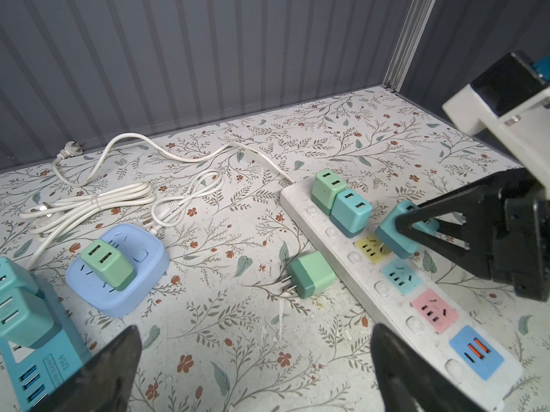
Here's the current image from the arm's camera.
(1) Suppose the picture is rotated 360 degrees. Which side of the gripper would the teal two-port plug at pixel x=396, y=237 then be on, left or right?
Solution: right
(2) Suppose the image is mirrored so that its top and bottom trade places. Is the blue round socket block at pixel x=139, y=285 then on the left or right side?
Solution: left
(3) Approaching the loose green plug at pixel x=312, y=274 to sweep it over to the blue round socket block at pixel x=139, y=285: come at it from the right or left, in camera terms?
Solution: right
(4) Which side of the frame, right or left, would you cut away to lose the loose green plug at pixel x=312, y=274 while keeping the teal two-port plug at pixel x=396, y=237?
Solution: left
